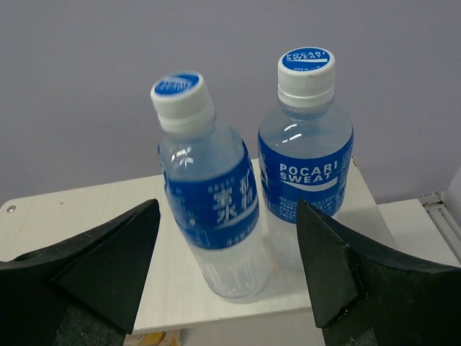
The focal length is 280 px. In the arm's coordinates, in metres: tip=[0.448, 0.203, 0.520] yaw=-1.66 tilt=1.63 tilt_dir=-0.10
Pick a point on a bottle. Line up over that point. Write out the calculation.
Bottle: at (212, 217)
Where the gripper would land: (260, 306)
Gap right in the picture ≈ -0.012 m
Gap up in the picture ≈ 0.006 m
Picture right, in the arm's axes = (cos(yaw), sin(yaw)) = (cos(-1.66), sin(-1.66)) = (-0.089, -0.996)
Picture up, in the arm's axes = (-sin(yaw), cos(yaw)) = (0.996, -0.089)
Move = gap right · picture right + gap up · picture up = -0.012 · (-0.089, -0.996) + 0.006 · (0.996, -0.089) = (0.007, 0.011) m
Goal = tip + move = (0.448, 0.203) + (0.007, 0.011) = (0.455, 0.214) m
Length of the move = √(0.007² + 0.011²) = 0.013 m
Lined up before moving (within 0.02 m)? 0.013 < 0.02, so yes
